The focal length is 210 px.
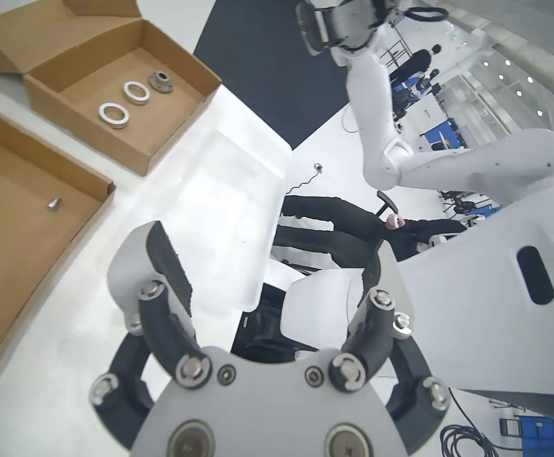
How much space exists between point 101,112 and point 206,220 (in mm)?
272

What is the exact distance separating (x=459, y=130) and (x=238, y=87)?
21.435 ft

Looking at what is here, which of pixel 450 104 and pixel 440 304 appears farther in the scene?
pixel 450 104

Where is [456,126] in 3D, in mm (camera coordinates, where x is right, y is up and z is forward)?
(4784, 2682, 4957)

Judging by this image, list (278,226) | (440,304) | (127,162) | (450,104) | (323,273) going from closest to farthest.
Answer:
(440,304) < (127,162) < (323,273) < (278,226) < (450,104)

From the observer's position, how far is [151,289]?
0.080 meters

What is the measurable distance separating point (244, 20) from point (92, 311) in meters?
1.197

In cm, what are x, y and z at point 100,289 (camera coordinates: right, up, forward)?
(-25.1, -8.6, 29.4)

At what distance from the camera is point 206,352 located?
2.46 inches

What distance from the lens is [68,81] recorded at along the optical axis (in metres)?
0.340

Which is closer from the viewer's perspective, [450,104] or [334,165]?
[334,165]

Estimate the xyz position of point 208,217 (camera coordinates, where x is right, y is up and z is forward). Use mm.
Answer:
(-130, 29, 440)

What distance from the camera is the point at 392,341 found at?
0.236ft

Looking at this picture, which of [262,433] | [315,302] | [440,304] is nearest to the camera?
[262,433]

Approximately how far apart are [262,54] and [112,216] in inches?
41.10

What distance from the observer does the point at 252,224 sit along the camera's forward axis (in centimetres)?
50.6

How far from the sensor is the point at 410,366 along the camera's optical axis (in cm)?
7.1

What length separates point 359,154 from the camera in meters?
3.145

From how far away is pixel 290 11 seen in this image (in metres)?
0.793

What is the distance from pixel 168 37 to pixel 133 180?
0.363 meters

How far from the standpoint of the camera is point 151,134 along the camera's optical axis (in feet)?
1.374

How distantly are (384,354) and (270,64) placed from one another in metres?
1.246

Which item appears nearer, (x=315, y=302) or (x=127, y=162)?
(x=127, y=162)
